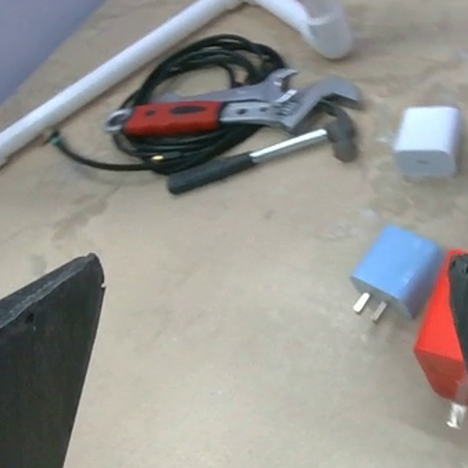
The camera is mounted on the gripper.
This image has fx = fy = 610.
Prompt: To spot the blue charger at (396, 272) near the end of an edge-to-edge sweep of the photo, should the sweep begin at the left or right edge?
Response: Left.

Prompt: A scan reads the image's pixels row by row starting from the bottom. Which does it reach first, the red cube socket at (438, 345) or the blue charger at (396, 272)?
Response: The red cube socket.

Prompt: Reading the image from its top edge downward, does the blue charger at (396, 272) come before the red cube socket?
Response: Yes.

